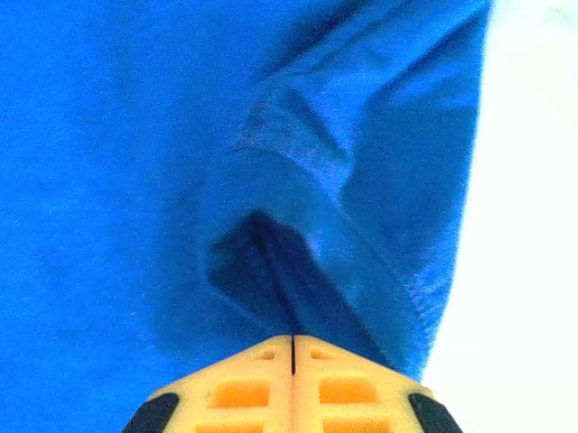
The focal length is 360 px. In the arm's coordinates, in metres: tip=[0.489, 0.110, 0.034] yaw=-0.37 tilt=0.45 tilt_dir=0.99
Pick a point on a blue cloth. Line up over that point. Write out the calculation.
Blue cloth: pixel (233, 173)
Spot straight below the gripper: (287, 339)
Error right in the image ≈ -0.016 m
Error up in the image ≈ 0.049 m
Image right, in the arm's axes = (cos(yaw), sin(yaw)) = (cos(-0.37), sin(-0.37)) = (0.932, -0.362)
Image up, in the arm's axes = (-sin(yaw), cos(yaw)) = (0.362, 0.932)
Move = error right * image right + error up * image up = -0.016 * (0.932, -0.362) + 0.049 * (0.362, 0.932) = (0.003, 0.051) m
New position = tip + move = (0.489, 0.110) + (0.003, 0.051) = (0.492, 0.161) m
Distance to move = sqrt(0.003^2 + 0.051^2) = 0.051 m
Lined up already (within 0.02 m)? 0.051 >= 0.02, so no
